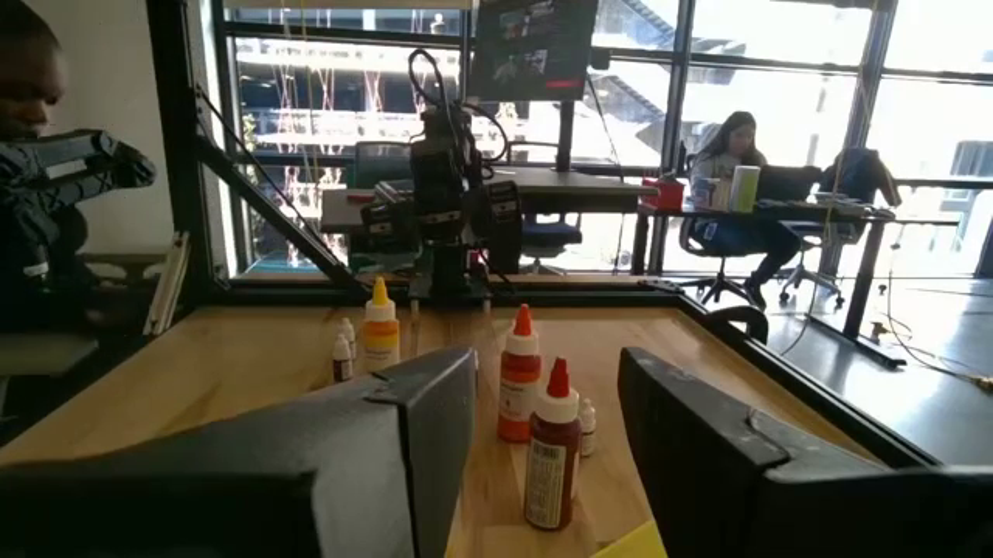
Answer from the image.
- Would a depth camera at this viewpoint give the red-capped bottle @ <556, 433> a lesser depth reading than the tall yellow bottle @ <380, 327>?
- Yes.
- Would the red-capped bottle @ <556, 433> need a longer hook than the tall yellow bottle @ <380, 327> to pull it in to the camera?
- No.
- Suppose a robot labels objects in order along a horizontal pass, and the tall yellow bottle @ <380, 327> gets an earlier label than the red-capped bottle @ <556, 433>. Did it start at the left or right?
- Left.
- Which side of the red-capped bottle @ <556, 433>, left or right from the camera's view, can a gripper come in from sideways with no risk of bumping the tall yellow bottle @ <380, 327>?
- Right.
